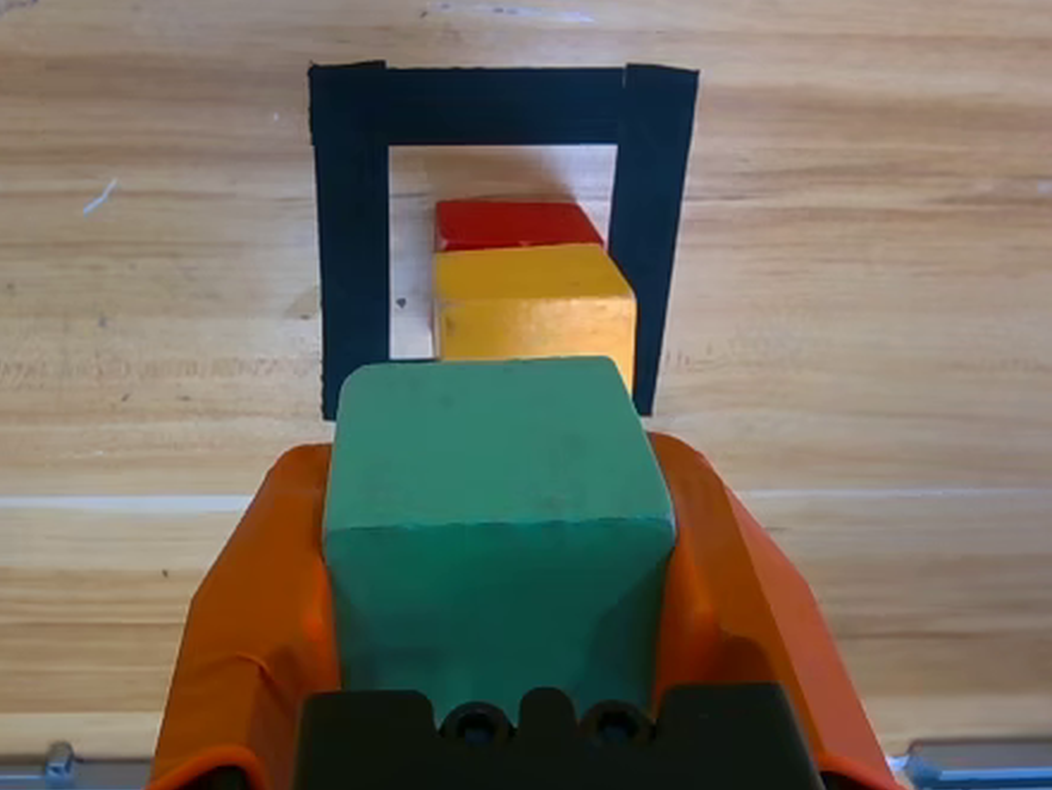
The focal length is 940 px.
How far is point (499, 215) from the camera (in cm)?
24.7
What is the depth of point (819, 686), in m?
0.09
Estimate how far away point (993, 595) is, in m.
0.33
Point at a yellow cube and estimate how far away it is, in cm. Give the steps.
Location: (535, 299)
Edges: (437, 317), (635, 317)
Span in pixels = 635 - 437 = 198 px
True span ≈ 4.1 cm
Distance from the camera = focal length * true span / span in pixels = 940 * 4.1 / 198 = 19.5 cm
